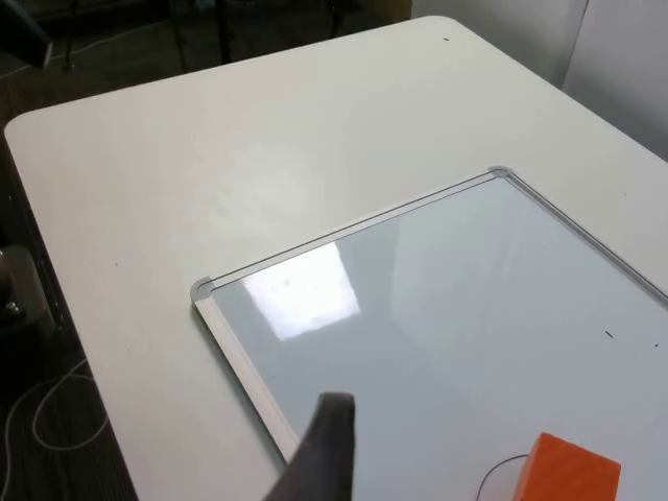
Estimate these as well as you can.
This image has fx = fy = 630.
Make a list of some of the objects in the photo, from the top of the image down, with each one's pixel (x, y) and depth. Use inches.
whiteboard: [469, 321], 22.9 in
orange block: [555, 469], 14.8 in

